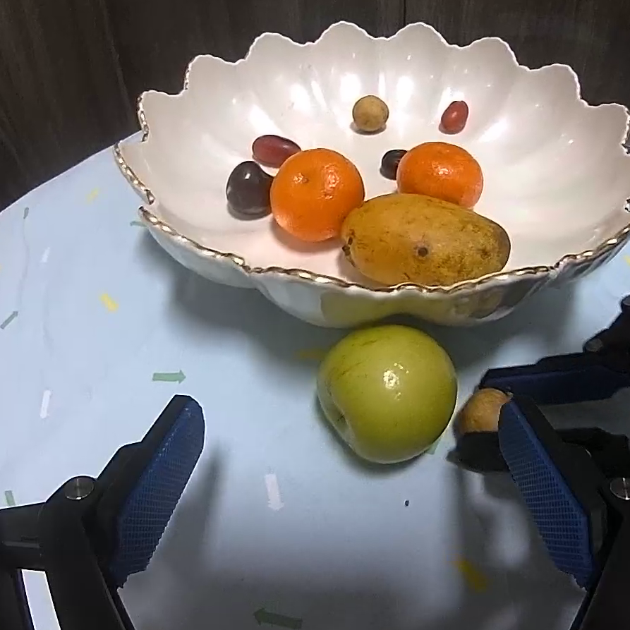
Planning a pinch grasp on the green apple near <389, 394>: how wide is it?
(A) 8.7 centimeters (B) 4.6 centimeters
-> (B)
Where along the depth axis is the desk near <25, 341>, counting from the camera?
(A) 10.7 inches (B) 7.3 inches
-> (B)
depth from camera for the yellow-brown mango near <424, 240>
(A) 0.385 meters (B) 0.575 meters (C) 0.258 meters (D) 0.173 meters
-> (D)
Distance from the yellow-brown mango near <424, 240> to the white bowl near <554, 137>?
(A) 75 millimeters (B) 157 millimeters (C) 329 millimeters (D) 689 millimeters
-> (B)
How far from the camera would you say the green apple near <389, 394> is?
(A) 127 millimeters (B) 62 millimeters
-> (A)
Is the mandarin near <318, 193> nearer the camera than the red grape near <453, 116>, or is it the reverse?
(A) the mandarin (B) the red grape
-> (A)
